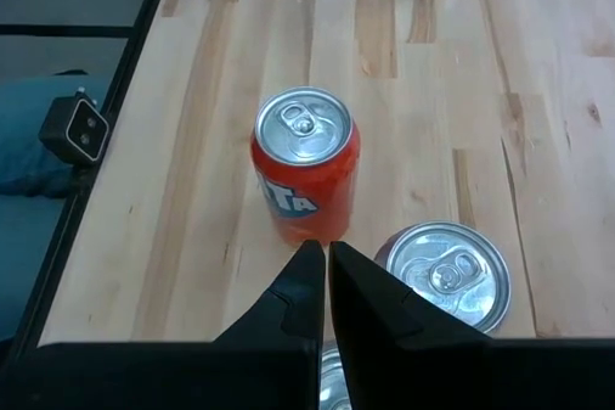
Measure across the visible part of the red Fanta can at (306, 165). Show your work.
Physical span ≈ 5.8 cm
Edges: (255, 163), (357, 167)
Apparent span = √((357 - 255)² + (167 - 163)²) = 102 px
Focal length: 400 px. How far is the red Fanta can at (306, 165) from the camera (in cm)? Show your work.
Distance from the camera = focal length × physical span / apparent span = 400 × 5.8 / 102 = 22.7 cm
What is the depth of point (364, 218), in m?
0.322
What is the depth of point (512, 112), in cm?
35.7
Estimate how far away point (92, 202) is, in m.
0.349
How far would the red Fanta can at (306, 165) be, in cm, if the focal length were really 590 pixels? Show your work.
Distance from the camera = focal length × physical span / apparent span = 590 × 5.8 / 102 = 33.5 cm
